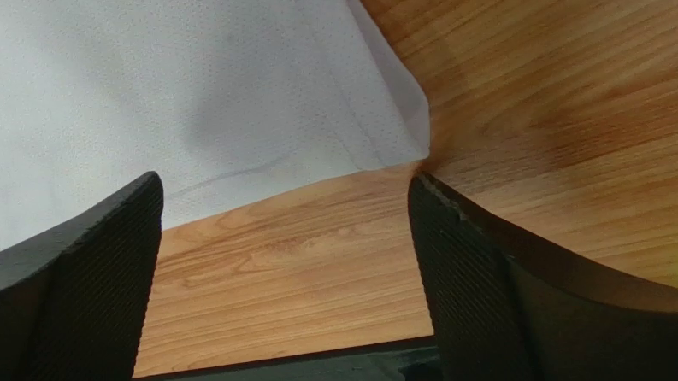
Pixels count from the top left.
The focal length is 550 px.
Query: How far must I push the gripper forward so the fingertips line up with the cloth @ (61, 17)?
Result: Around 30 millimeters.
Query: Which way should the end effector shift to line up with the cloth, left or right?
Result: Left.
